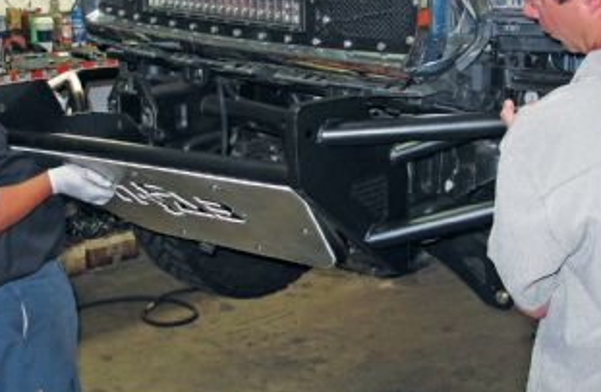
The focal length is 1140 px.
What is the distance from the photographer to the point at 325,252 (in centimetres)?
271

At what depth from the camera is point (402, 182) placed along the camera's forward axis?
282cm

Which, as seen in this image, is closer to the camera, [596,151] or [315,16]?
[596,151]

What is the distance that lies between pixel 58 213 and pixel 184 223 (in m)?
0.32

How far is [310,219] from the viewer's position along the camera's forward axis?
265 centimetres

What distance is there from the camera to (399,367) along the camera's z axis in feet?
14.4

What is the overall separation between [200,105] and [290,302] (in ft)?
5.60

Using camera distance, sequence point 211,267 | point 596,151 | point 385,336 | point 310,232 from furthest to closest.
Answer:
point 385,336 > point 211,267 > point 310,232 > point 596,151

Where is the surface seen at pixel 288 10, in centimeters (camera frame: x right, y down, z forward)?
(-3, -48, 297)

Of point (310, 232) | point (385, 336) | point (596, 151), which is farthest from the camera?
point (385, 336)

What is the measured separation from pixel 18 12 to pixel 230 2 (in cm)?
288

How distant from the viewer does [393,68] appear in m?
2.78

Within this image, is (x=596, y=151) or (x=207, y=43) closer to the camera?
(x=596, y=151)

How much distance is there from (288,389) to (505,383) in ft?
2.63

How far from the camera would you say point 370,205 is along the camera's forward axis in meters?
2.73

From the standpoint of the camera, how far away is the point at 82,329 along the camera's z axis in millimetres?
4835

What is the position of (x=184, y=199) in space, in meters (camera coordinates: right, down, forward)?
(-0.29, 0.01, 2.89)

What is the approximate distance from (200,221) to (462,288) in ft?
8.41

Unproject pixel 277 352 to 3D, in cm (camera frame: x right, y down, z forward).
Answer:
(-9, 62, 453)

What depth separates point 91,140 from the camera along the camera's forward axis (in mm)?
3018

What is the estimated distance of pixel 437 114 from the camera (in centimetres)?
268

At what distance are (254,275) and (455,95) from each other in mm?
1330

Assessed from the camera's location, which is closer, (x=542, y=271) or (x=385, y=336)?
(x=542, y=271)
